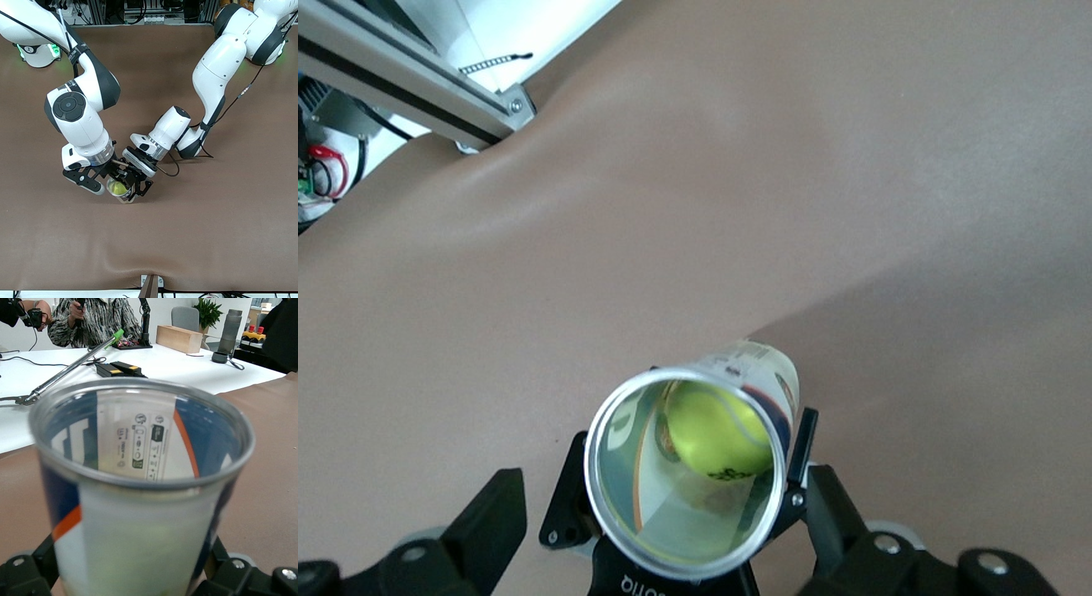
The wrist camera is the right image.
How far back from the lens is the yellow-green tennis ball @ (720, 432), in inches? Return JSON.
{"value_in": 7.5}

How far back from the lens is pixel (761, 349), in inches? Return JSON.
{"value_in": 12.4}

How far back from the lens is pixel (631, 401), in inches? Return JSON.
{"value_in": 7.2}

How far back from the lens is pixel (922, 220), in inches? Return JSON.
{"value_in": 13.7}

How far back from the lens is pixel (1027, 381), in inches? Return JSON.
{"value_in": 13.1}

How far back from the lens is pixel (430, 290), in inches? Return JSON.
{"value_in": 17.4}

